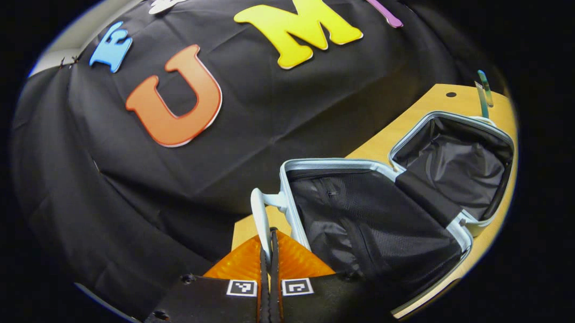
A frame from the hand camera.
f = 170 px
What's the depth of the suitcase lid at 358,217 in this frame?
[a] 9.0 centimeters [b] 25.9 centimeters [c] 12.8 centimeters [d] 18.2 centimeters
[d] 18.2 centimeters
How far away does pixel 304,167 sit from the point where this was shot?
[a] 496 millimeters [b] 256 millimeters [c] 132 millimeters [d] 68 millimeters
[b] 256 millimeters
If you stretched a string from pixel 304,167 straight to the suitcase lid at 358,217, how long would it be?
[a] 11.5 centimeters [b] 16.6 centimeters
[a] 11.5 centimeters
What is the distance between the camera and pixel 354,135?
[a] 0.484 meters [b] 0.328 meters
[a] 0.484 meters
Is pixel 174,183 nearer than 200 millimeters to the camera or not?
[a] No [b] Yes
[a] No
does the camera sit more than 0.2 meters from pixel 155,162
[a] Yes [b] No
[a] Yes
